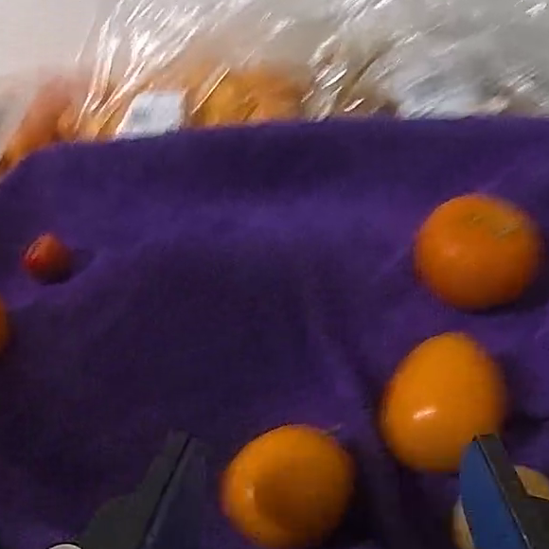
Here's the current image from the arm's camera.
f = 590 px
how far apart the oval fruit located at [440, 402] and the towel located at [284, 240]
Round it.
12 cm
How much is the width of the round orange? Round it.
3 cm
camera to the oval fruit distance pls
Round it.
15 cm
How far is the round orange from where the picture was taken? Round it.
14 cm
